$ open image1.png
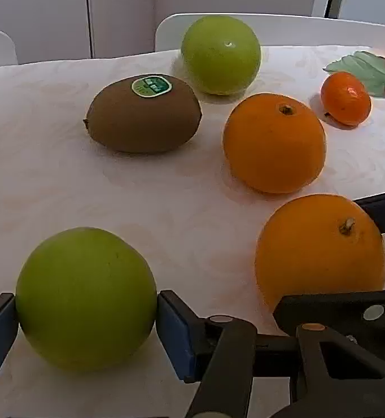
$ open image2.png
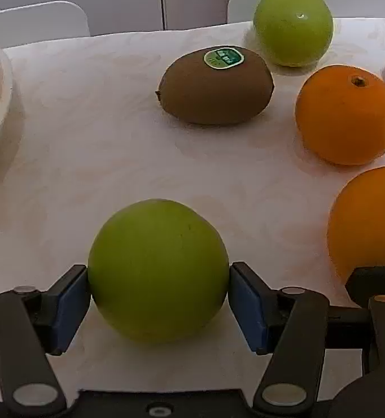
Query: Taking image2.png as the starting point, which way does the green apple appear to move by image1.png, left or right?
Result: left
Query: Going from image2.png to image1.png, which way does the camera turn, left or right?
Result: right
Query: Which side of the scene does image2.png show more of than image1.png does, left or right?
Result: left
